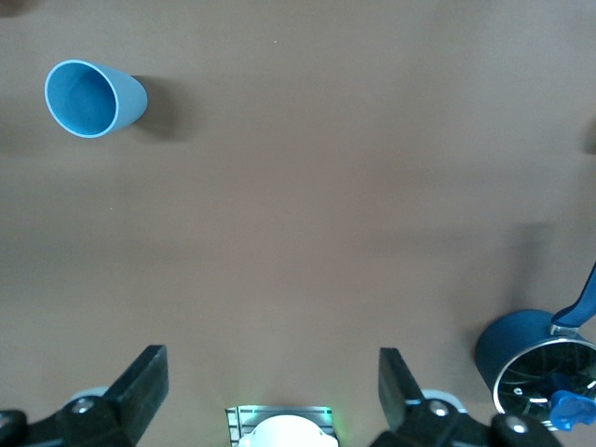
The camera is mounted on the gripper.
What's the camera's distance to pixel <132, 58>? Maybe 0.462 metres.
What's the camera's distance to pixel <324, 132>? Maybe 0.489 metres.
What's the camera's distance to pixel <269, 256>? Maybe 0.557 metres.
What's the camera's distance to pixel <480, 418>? Maybe 0.665 metres.
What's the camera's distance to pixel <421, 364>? Maybe 0.623 metres.
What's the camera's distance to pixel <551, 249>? Maybe 0.540 metres.
